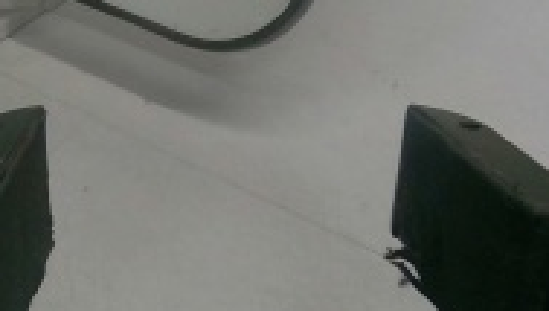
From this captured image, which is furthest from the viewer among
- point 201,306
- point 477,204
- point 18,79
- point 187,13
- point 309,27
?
point 309,27

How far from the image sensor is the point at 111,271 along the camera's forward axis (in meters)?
0.170

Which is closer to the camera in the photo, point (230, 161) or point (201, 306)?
point (201, 306)

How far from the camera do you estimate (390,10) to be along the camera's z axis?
267 mm

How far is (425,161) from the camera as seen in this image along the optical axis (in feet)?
0.314

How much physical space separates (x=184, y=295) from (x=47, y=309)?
0.036m

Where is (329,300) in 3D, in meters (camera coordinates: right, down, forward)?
(0.014, 0.038, 0.174)

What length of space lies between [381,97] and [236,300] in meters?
0.097

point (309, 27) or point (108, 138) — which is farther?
point (309, 27)

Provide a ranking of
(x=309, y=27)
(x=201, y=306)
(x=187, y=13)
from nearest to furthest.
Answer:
(x=201, y=306)
(x=187, y=13)
(x=309, y=27)

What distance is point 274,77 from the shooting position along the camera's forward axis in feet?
0.761

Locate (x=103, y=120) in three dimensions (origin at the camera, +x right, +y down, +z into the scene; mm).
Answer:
(-58, -12, 207)

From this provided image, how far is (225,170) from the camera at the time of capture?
0.199 metres

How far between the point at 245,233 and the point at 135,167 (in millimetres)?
41

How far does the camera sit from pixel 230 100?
22.1cm

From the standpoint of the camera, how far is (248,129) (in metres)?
0.212

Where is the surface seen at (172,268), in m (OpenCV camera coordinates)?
(-0.028, 0.031, 0.173)

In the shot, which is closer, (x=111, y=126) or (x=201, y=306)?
(x=201, y=306)

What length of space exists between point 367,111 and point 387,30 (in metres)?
0.049

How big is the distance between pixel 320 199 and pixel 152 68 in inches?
3.14

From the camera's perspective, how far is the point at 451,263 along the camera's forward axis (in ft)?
0.297

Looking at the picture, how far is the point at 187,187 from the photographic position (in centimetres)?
19.3
